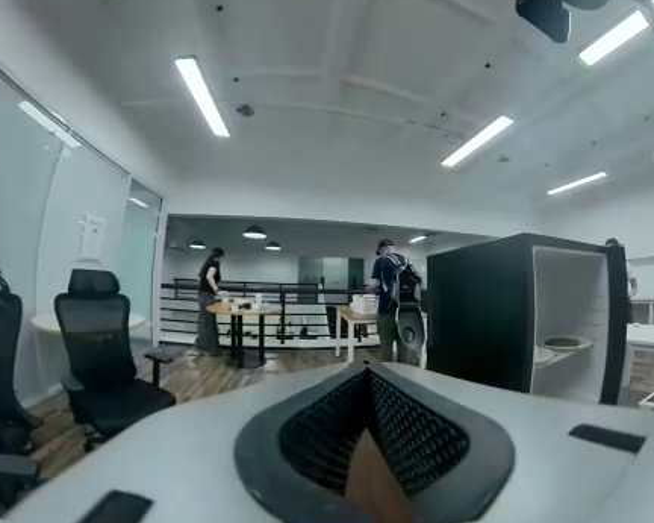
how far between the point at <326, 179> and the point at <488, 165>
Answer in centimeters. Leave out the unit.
320
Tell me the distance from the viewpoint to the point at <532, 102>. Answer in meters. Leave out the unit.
1.94
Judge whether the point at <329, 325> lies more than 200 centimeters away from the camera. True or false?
true
